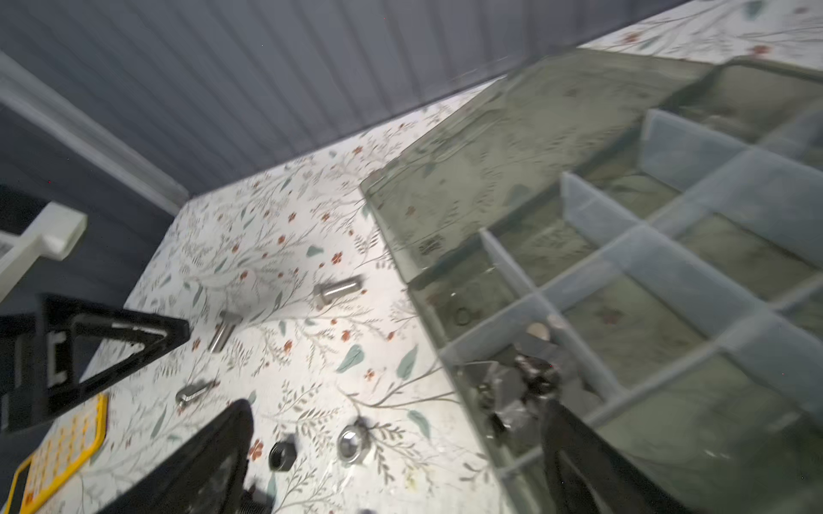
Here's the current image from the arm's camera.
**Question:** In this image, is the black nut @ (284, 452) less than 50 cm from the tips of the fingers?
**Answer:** Yes.

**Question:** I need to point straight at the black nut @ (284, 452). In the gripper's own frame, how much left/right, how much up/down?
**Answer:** Left: 9.9 cm and down: 18.3 cm.

